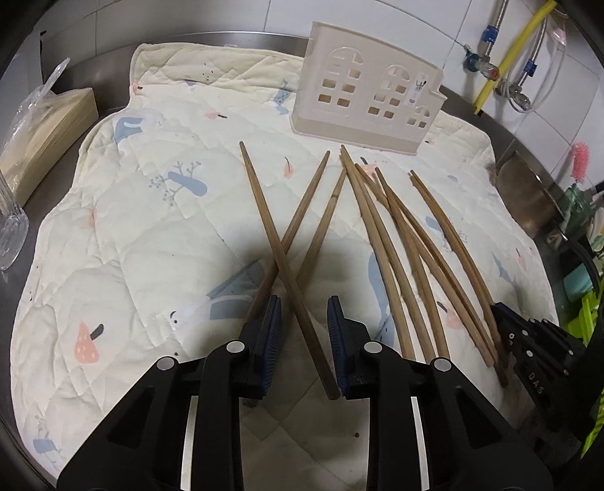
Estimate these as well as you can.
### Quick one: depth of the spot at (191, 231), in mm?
roughly 154 mm

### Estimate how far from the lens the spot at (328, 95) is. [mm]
roughly 220 mm

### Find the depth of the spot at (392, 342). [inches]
roughly 5.4 in

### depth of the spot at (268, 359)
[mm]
roughly 80 mm

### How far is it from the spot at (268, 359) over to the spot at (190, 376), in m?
roughly 0.030 m

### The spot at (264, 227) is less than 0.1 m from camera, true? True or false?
false

